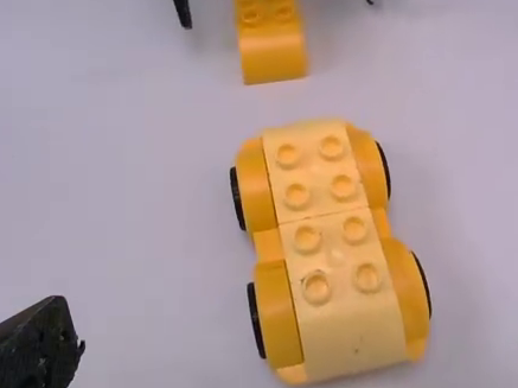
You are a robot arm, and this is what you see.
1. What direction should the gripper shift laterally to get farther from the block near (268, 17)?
Right.
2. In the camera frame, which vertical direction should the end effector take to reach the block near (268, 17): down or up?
Up.
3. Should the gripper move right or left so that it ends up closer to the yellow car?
Right.
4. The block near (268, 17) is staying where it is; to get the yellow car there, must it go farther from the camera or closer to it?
Farther.
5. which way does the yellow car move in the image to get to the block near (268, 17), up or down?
Up.
